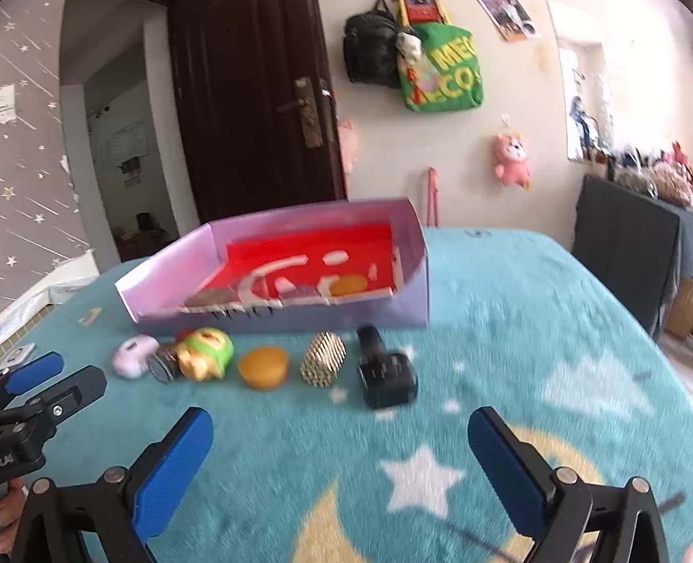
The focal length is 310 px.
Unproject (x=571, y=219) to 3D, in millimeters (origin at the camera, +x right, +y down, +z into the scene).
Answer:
(1071, -335, 1183)

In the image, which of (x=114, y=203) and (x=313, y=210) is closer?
(x=313, y=210)

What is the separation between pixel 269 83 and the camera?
0.928m

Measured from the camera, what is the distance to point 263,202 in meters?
1.190

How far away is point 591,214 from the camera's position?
40.83 inches

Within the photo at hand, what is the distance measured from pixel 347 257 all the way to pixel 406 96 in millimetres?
922

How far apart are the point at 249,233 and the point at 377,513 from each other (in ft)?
1.352

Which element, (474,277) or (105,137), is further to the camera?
(105,137)

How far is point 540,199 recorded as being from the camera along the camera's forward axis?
117.8 cm

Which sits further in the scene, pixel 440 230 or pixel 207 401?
pixel 440 230

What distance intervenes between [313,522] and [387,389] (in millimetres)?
84

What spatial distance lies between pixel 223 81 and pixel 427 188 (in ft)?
3.168

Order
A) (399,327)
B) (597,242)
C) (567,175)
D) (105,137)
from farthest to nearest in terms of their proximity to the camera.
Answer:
1. (105,137)
2. (567,175)
3. (597,242)
4. (399,327)

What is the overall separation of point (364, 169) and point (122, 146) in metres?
4.206

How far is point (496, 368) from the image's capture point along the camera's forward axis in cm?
18.9

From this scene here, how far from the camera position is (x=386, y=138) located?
1.203 metres

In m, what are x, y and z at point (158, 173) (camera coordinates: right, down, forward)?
(-2.506, -1.548, 3.461)

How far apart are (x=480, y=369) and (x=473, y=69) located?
1.163 m

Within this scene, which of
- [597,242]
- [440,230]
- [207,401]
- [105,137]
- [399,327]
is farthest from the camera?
[105,137]

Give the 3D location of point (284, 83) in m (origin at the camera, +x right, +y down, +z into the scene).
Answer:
(-0.208, -0.698, 0.906)

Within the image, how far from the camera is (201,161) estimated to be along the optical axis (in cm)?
123.8

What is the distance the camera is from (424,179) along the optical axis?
1.253 m

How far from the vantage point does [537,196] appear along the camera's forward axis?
46.32 inches
